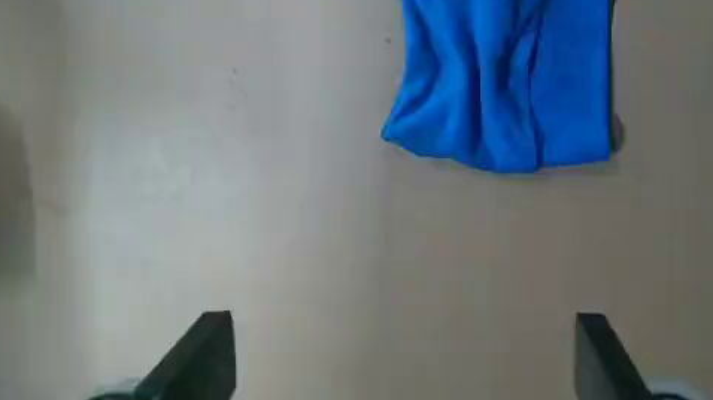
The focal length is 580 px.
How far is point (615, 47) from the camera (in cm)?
40.7
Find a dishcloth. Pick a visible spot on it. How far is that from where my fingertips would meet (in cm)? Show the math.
Where the fingertips would meet: at (408, 318), depth ~ 15.6 cm
Dishcloth: at (507, 60), depth ~ 39.8 cm
Forward = object depth - fingertip depth = 39.8 - 15.6 = 24.2 cm
Right of the fingertips ~ 5.5 cm
Down from the fingertips ~ -9.3 cm
Straight-line distance = sqrt(forward**2 + right**2 + down**2) = sqrt(24.2**2 + 5.5**2 + (-9.3)**2) = 26.5 cm
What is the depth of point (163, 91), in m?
0.429
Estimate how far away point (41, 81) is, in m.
0.431
